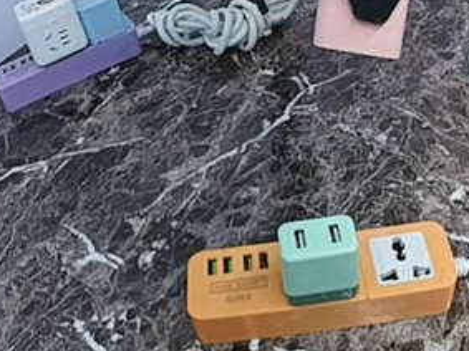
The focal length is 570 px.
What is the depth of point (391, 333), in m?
0.32
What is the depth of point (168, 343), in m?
0.35
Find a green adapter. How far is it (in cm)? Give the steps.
Pixel: (317, 247)
Edge pixels: (282, 265), (360, 255)
Size in pixels = sqrt((360 - 282)^2 + (265 - 255)^2) = 79 px
Physical size ≈ 3.9 cm
Depth = focal length * physical size / size in pixels = 570 * 3.9 / 79 = 28.1 cm
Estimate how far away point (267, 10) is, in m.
0.60
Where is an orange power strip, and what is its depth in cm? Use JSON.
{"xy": [236, 297], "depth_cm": 32.3}
